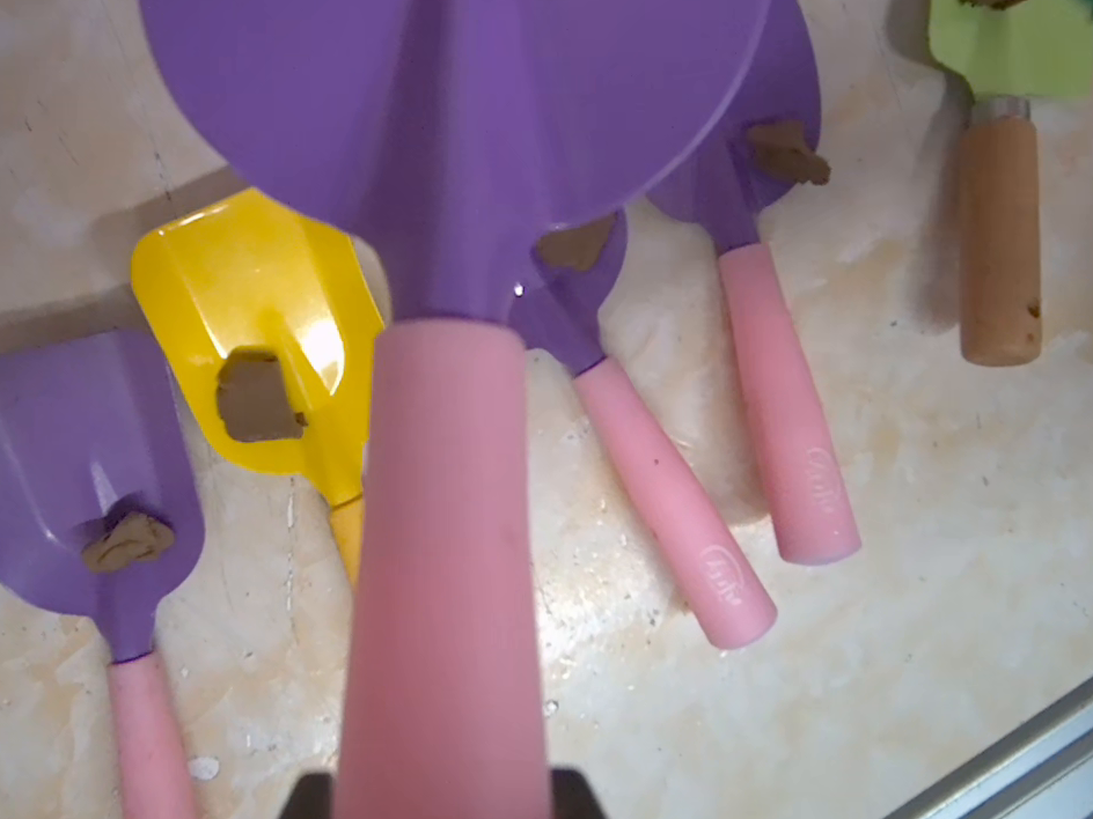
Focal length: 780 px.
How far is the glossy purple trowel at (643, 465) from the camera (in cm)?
25.4
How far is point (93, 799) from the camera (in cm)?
27.5
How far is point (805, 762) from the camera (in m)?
0.302
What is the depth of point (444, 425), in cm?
7.9
